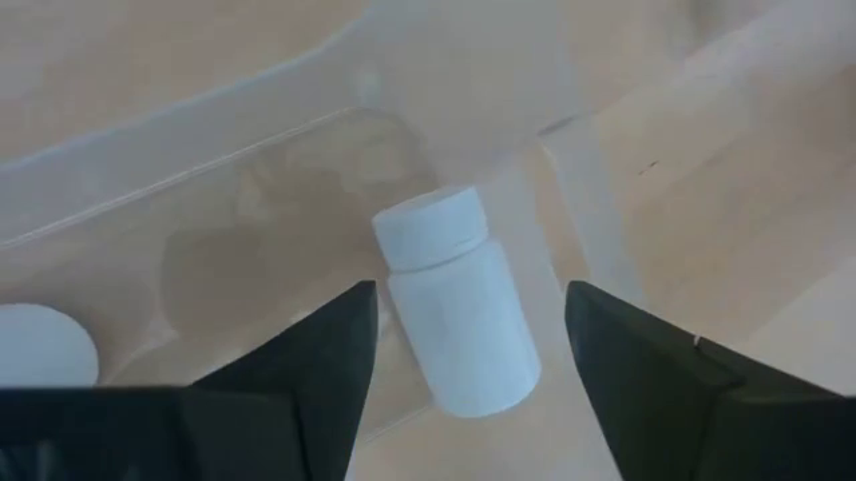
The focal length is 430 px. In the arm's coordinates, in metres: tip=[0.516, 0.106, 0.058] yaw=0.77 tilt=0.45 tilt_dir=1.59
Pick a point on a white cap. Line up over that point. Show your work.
White cap: pixel (432, 231)
Spot straight below the gripper: (449, 300)
Error right in the image: about -0.005 m
Error up in the image: about 0.020 m
Image right, in the arm's axes = (cos(yaw), sin(yaw)) = (cos(0.77), sin(0.77)) = (0.718, 0.696)
Image up, in the arm's axes = (-sin(yaw), cos(yaw)) = (-0.696, 0.718)
Move = error right * image right + error up * image up = -0.005 * (0.718, 0.696) + 0.020 * (-0.696, 0.718) = (-0.018, 0.011) m
Goal = tip + move = (0.516, 0.106) + (-0.018, 0.011) = (0.498, 0.117) m
Length of the move = sqrt((-0.018)^2 + 0.011^2) = 0.021 m
Lined up before moving (within 0.02 m)? 0.021 >= 0.02, so no
